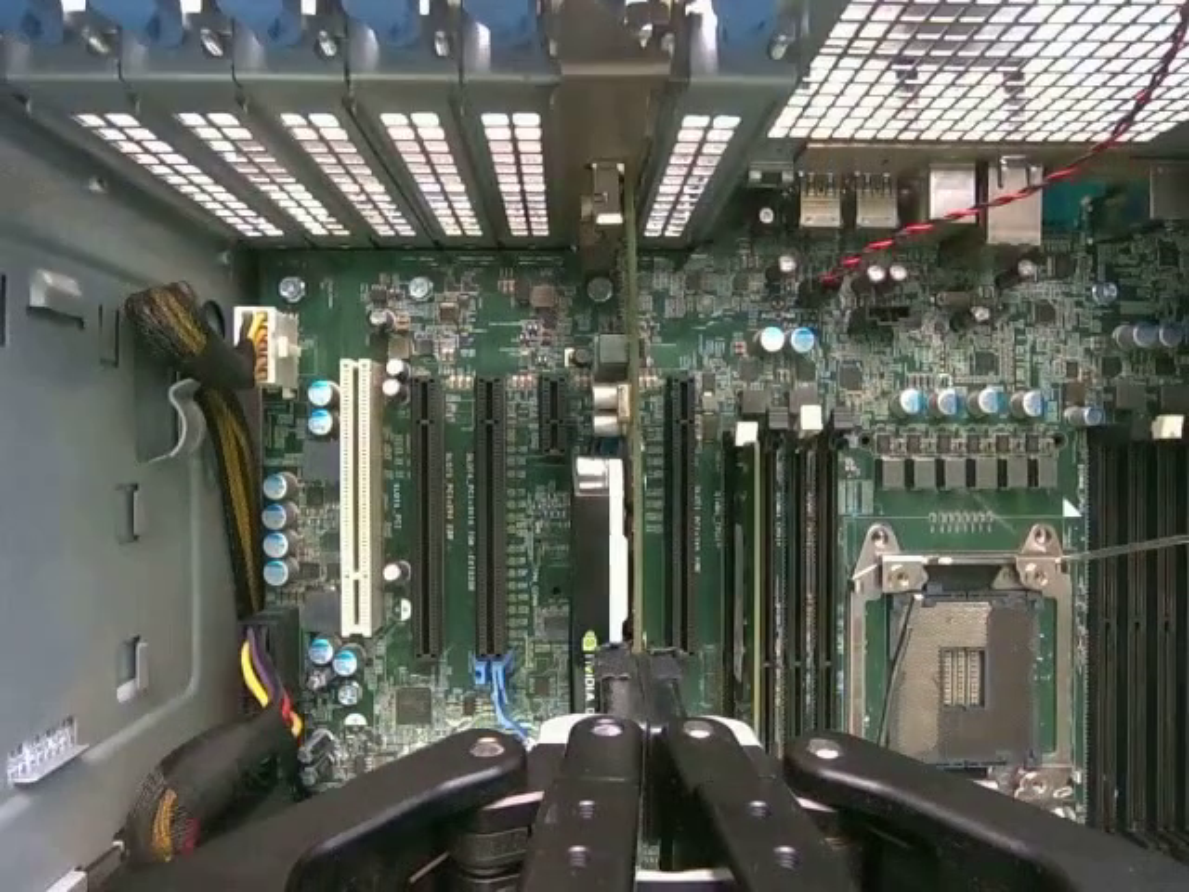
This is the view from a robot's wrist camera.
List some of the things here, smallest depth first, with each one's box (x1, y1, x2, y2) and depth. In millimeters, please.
1. black cable bundle: [124, 282, 264, 619]; 169 mm
2. white PCI slot: [340, 359, 385, 637]; 226 mm
3. black PCI slot: [474, 377, 507, 656]; 229 mm
4. black PCI slot: [537, 374, 568, 457]; 229 mm
5. black PCI slot: [411, 377, 446, 658]; 233 mm
6. black RAM slot: [663, 374, 697, 652]; 236 mm
7. black RAM slot: [754, 433, 780, 753]; 237 mm
8. black PCI slot: [784, 431, 840, 740]; 239 mm
9. black RAM slot: [1087, 431, 1126, 833]; 241 mm
10. green motherboard: [258, 230, 1189, 816]; 242 mm
11. black RAM slot: [1118, 444, 1154, 842]; 243 mm
12. black PCI slot: [1087, 431, 1189, 857]; 244 mm

